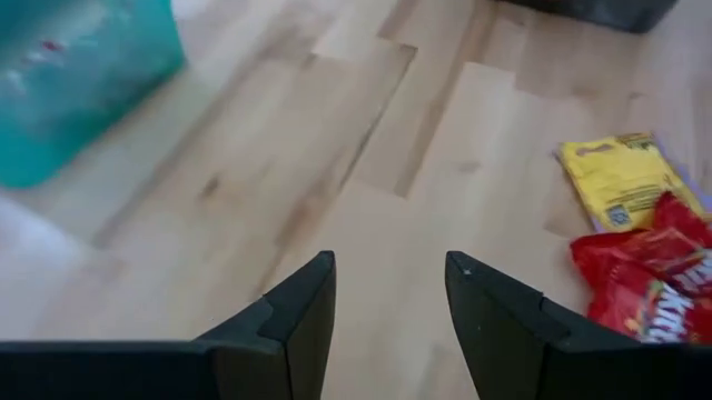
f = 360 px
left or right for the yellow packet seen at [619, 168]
For the yellow packet seen at [619, 168], it's right.
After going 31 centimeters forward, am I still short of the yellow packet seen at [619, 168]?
Nope
